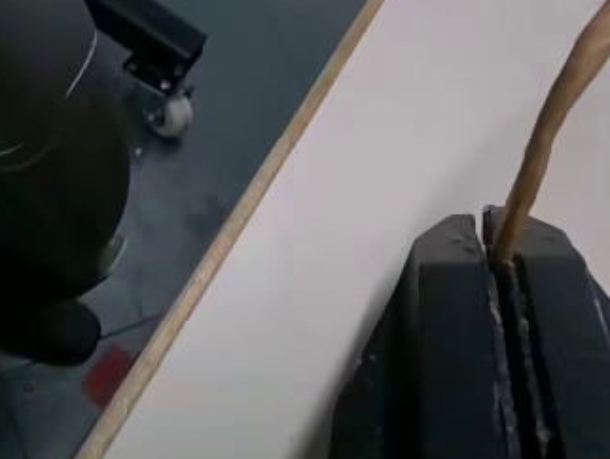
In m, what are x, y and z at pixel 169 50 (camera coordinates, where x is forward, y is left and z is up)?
(0.770, 0.136, 0.184)

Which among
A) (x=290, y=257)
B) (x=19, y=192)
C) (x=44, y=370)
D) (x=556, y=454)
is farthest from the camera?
(x=44, y=370)

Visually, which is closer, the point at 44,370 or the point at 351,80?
the point at 351,80

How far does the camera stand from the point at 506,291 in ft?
0.247

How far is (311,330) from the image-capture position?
0.091 m

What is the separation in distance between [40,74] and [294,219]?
242 millimetres

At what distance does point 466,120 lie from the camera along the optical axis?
0.113 metres

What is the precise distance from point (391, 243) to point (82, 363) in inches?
29.04

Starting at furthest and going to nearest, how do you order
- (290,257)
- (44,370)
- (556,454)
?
(44,370)
(290,257)
(556,454)

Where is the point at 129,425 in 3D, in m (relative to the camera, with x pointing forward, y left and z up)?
(0.081, 0.018, -0.020)

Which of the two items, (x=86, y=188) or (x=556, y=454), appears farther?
(x=86, y=188)

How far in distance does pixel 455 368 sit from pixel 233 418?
29 millimetres

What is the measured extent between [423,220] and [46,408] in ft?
2.446

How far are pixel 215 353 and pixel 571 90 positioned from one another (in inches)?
1.93

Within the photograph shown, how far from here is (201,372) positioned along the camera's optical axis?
0.085m

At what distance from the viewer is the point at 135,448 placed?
0.081m

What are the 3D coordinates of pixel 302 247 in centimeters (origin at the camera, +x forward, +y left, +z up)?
(9.5, 0.0, -0.2)

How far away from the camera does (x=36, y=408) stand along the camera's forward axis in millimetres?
775

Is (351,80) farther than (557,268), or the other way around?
(351,80)

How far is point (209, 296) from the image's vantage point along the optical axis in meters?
0.088

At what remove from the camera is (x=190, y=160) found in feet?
2.942

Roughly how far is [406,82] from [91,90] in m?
0.255

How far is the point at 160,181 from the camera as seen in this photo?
2.886 ft
